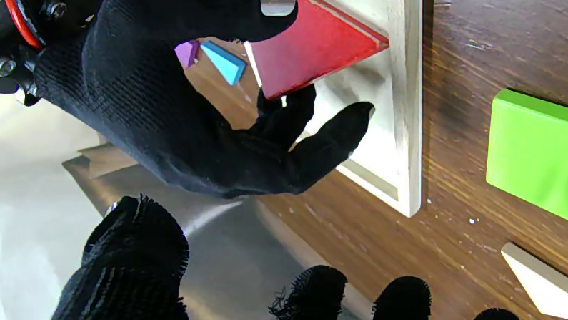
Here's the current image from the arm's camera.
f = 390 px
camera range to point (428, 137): 211 mm
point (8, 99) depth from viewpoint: 1106 mm
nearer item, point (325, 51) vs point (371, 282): point (325, 51)
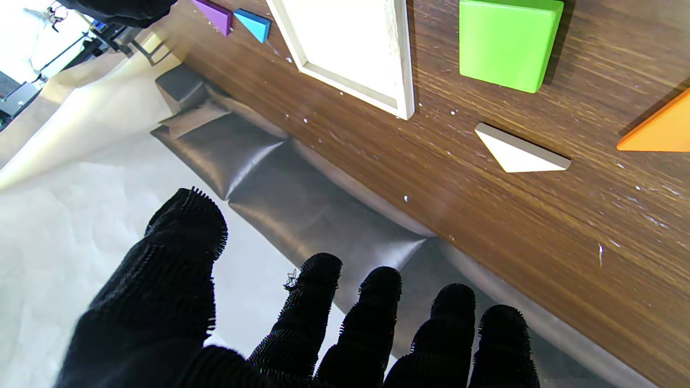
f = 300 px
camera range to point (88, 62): 1066 mm
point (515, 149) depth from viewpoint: 215 mm
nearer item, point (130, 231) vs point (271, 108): point (271, 108)
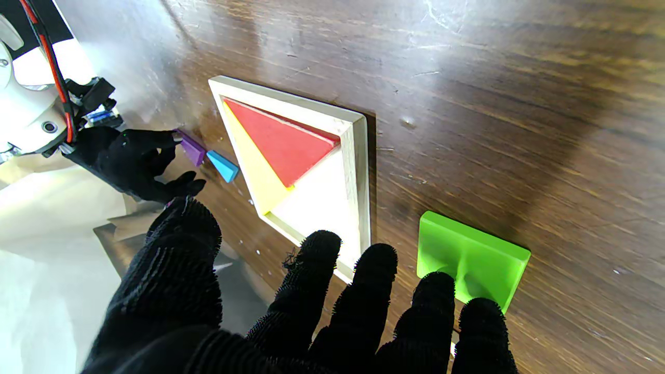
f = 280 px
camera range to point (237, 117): 234 mm
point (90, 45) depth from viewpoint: 581 mm
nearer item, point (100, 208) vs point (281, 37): point (281, 37)
